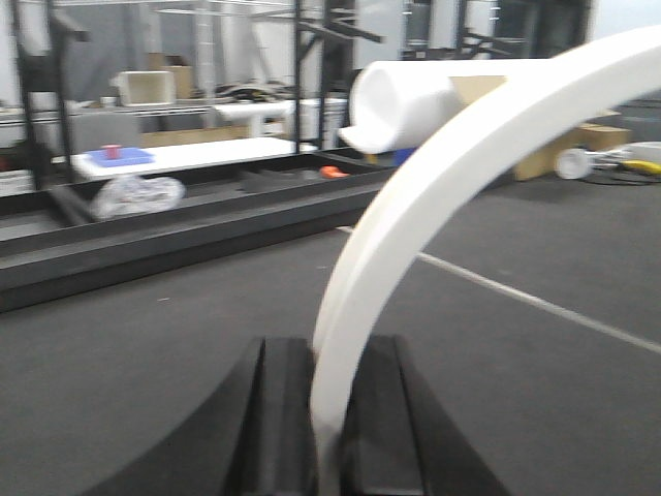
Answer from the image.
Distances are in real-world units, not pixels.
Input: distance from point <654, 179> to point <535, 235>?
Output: It comes to 75.5 cm.
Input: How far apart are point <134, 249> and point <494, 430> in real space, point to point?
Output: Somewhere around 65.6 cm.
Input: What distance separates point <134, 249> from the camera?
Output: The depth is 92.0 cm.
